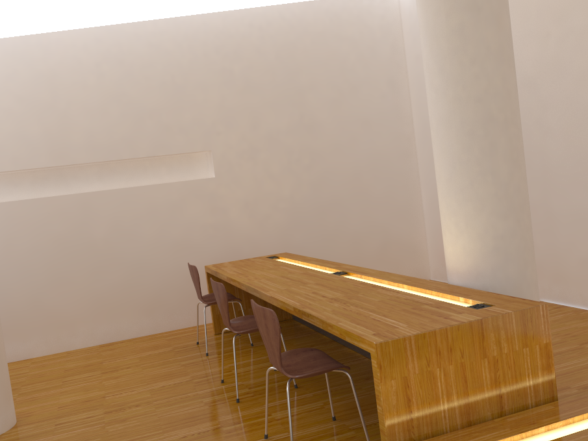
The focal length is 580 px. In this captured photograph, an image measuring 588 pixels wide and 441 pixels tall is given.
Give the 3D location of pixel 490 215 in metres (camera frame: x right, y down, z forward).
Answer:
(0.92, -0.02, 2.72)

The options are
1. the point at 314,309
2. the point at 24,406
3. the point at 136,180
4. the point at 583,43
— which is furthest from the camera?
the point at 136,180

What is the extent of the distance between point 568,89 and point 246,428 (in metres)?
3.29

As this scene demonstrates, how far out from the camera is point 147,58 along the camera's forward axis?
5.29m

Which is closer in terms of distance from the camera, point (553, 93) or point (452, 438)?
point (452, 438)

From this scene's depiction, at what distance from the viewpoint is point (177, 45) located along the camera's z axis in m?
5.38

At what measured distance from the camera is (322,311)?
8.60ft

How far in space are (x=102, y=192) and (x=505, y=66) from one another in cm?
369

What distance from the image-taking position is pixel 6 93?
490cm

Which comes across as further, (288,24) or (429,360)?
(288,24)

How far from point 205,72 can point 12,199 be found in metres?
2.11

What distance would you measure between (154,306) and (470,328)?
376 cm

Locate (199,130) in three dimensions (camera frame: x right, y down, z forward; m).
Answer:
(-0.90, -0.86, 5.46)

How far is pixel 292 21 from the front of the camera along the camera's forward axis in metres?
5.76

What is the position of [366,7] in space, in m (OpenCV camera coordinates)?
(0.75, -2.22, 6.03)

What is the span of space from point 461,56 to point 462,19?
16 centimetres

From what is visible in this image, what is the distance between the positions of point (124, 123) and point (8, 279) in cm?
170

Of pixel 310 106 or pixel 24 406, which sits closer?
pixel 24 406

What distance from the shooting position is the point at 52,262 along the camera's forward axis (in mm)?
5037

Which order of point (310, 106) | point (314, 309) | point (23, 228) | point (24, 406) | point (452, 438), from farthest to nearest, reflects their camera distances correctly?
point (310, 106) → point (23, 228) → point (24, 406) → point (314, 309) → point (452, 438)

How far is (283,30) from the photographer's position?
18.8ft

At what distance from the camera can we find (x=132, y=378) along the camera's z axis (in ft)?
13.2

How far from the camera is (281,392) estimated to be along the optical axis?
3384mm
